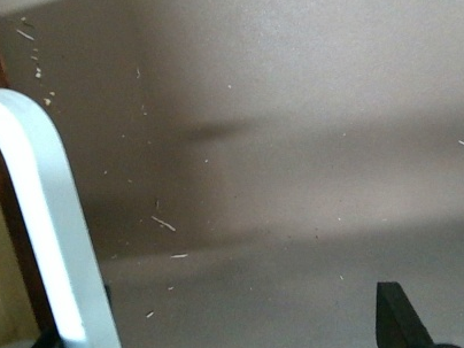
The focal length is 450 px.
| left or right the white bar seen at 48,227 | Left. |
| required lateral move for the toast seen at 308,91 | Not in this picture. |
